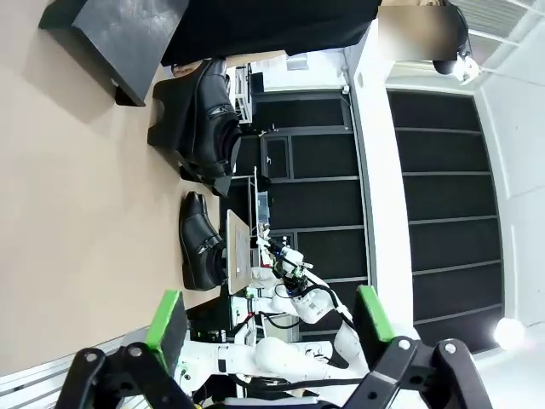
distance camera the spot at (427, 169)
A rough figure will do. I'd say 4.3 m.
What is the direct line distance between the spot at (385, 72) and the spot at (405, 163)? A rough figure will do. Just about 1.5 m.
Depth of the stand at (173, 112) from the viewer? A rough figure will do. Roughly 0.6 m.
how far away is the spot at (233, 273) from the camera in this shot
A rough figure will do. Its depth is about 2.1 m.
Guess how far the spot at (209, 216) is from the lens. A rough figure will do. I'd estimate 1.1 m.
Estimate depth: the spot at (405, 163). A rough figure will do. About 4.4 m.
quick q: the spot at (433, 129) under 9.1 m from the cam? yep
